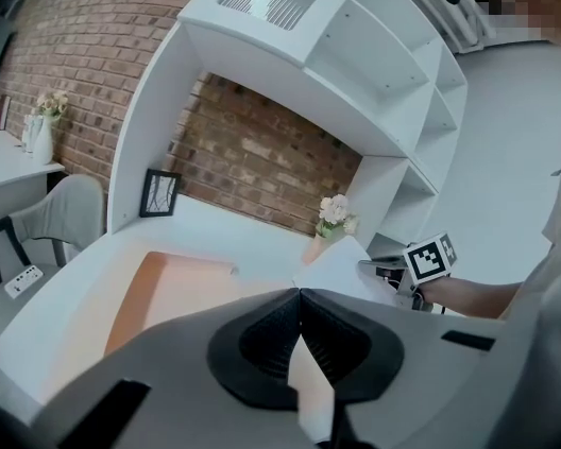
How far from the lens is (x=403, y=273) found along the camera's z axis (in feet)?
0.78

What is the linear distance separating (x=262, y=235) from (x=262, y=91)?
520 mm

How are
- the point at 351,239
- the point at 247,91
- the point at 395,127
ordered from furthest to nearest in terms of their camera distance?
the point at 247,91 → the point at 395,127 → the point at 351,239

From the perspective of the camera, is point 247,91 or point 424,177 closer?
point 424,177

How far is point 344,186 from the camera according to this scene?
0.72 metres

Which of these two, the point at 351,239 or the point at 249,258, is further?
the point at 249,258

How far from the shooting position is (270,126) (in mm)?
554

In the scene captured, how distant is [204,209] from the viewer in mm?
559

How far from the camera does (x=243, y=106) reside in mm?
506

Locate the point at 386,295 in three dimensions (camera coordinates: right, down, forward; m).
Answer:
(0.227, 0.162, 0.294)

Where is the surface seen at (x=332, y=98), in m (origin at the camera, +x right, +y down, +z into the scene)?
(0.117, -0.304, 0.304)

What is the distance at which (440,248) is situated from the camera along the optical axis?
182 mm

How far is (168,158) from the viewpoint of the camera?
52.7 centimetres

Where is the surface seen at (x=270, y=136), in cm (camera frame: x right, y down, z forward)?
(-4.5, -34.2, 57.0)

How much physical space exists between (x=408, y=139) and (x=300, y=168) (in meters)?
0.42

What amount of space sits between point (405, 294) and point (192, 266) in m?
0.44

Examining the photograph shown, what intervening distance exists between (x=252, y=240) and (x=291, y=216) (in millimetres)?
209

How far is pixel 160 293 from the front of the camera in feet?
0.87

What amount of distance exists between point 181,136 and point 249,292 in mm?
585

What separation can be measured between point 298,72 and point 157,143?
42.7 centimetres

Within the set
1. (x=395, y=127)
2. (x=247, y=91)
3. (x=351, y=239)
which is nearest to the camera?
(x=351, y=239)

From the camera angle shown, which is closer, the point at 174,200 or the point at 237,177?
the point at 174,200

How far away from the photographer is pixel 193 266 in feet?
1.14
